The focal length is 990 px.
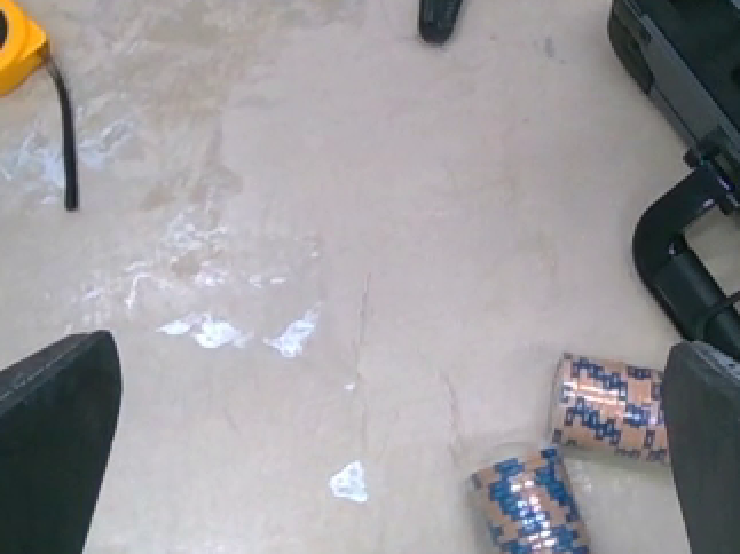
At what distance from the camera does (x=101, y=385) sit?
0.474 feet

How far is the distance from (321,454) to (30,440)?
0.333 meters

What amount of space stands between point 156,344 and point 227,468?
0.216 ft

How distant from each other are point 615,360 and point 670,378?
31.7 cm

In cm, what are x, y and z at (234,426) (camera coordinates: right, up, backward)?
(-5.9, -6.6, -45.3)

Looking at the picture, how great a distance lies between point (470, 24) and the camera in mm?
501

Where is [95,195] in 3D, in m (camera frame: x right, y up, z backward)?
(-0.132, 0.040, -0.485)

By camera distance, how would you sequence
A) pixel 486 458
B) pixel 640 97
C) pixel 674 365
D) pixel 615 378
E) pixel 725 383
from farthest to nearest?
pixel 640 97
pixel 486 458
pixel 615 378
pixel 674 365
pixel 725 383

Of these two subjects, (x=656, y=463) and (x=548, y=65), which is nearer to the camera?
(x=656, y=463)

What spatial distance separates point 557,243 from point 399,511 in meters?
0.143

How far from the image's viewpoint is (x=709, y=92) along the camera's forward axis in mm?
426

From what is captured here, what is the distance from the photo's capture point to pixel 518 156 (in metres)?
0.480

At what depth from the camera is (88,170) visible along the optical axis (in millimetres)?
489

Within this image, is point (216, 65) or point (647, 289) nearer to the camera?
point (647, 289)

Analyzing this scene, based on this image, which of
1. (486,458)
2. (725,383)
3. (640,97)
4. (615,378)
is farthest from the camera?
(640,97)

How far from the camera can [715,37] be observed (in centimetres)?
45.0

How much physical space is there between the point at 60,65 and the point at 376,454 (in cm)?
25.2

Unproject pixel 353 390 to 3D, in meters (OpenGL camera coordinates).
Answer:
(-0.006, -0.050, -0.454)

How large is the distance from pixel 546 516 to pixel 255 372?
146 mm

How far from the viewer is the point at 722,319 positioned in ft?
1.410

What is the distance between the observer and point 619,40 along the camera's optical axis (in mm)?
466

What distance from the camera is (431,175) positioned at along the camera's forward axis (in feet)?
1.573
